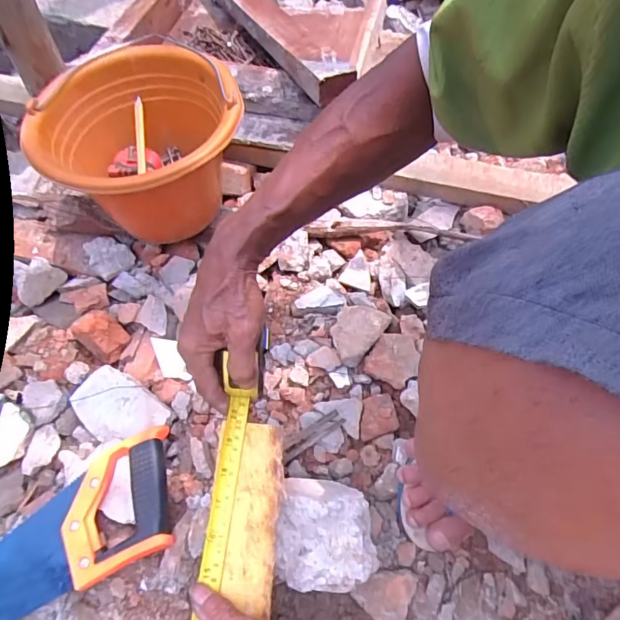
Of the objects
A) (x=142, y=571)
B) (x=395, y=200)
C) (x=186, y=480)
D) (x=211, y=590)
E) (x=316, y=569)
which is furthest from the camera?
(x=395, y=200)

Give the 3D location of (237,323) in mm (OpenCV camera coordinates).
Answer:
(-56, 10, 363)

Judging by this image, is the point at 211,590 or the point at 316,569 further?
the point at 316,569

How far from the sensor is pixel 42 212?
667 mm

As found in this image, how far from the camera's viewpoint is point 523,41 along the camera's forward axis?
0.775 feet

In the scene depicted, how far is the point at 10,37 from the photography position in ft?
2.013

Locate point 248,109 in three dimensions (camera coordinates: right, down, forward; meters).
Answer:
(-0.090, -0.294, 0.689)

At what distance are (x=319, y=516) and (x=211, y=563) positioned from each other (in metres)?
0.101

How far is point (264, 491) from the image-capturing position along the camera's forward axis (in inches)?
15.73

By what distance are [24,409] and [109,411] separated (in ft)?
0.317

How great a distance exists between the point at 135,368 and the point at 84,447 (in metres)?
0.108

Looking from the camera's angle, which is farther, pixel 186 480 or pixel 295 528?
pixel 186 480

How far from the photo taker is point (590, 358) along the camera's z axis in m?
0.096

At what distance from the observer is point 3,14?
589 mm

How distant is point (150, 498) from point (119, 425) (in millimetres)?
108

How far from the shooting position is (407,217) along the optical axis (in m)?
0.699

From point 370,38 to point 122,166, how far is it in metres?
0.415

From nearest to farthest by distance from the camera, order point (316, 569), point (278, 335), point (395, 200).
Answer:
point (316, 569), point (278, 335), point (395, 200)

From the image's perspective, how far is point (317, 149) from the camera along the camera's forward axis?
35.6 centimetres

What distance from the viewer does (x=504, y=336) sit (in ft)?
0.360

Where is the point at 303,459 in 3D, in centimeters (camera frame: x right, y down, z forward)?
(-0.7, 16.2, 50.9)

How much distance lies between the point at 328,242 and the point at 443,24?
383 mm

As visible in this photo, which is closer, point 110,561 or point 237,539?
point 237,539
